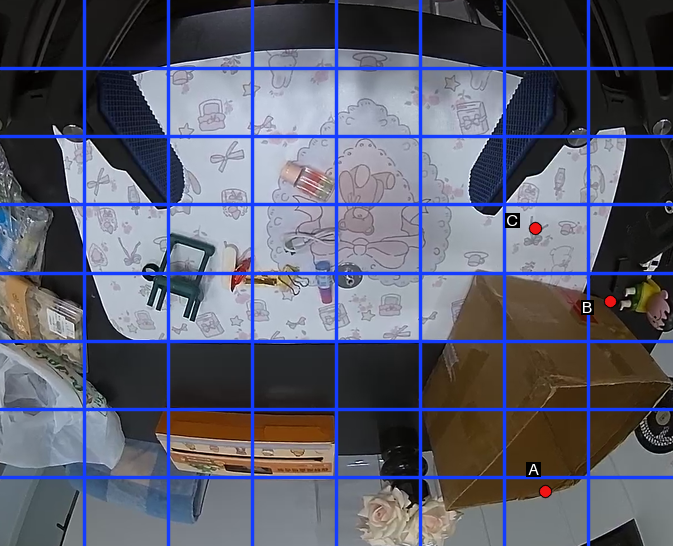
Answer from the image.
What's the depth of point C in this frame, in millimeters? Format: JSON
{"result_mm": 432}
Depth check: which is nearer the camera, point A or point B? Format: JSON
{"result": "point A"}
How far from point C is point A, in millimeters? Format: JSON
{"result_mm": 439}
